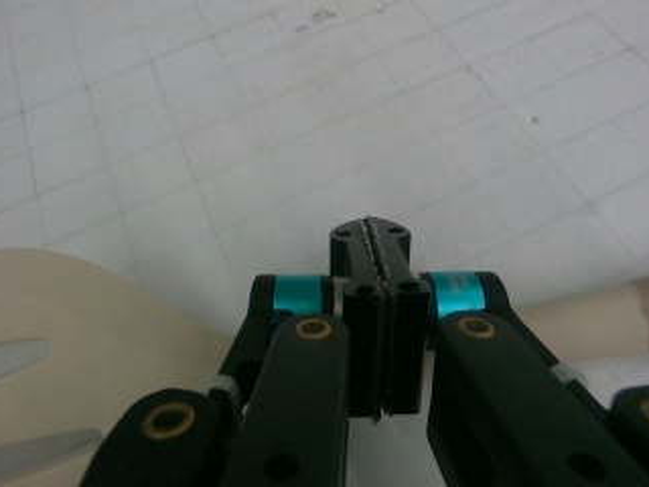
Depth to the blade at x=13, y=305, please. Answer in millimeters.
103 millimeters.
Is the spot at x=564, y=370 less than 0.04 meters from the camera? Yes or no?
No.
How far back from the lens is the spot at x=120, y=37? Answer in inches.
6.5 inches.
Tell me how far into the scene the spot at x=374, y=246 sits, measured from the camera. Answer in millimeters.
88 millimeters.
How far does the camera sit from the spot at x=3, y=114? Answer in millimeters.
153 millimeters.
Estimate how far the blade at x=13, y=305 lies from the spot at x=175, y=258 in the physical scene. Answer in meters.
0.039 meters.
